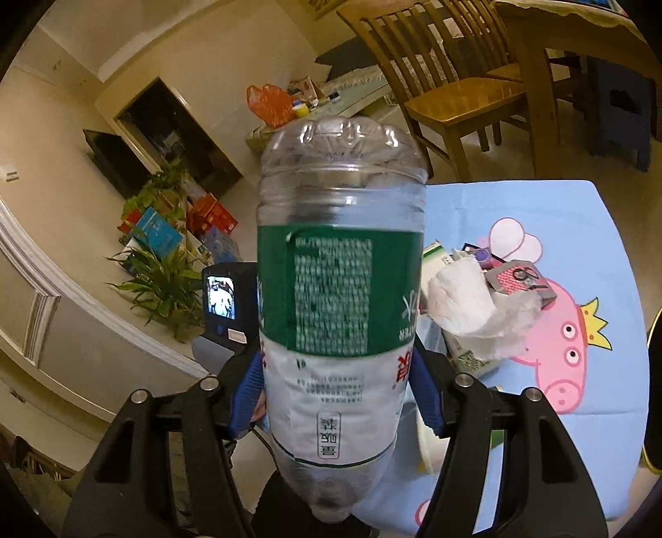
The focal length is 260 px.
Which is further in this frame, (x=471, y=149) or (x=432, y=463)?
(x=471, y=149)

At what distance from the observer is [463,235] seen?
31.5 centimetres

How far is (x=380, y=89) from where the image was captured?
117.1cm

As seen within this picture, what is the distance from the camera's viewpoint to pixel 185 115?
8.021 feet

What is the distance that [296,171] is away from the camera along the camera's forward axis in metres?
0.073

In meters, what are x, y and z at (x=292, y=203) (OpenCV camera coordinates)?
(-0.012, -0.019, 0.073)

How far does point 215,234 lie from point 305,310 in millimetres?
1664

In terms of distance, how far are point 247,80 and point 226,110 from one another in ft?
1.681

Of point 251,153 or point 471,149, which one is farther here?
point 251,153

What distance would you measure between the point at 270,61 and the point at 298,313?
3.830 m

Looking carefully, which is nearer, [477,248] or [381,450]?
[381,450]

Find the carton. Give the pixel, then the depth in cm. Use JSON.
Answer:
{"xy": [435, 252], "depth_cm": 27.2}

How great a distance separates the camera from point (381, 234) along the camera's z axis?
0.072 metres

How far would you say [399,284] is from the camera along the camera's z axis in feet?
0.251

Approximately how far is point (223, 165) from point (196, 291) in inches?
116.85

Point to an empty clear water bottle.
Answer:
[339, 298]

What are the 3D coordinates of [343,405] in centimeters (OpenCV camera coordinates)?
(0.3, 4.7, 7.7)

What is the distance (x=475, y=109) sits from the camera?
571mm

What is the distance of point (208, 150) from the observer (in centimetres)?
286.5
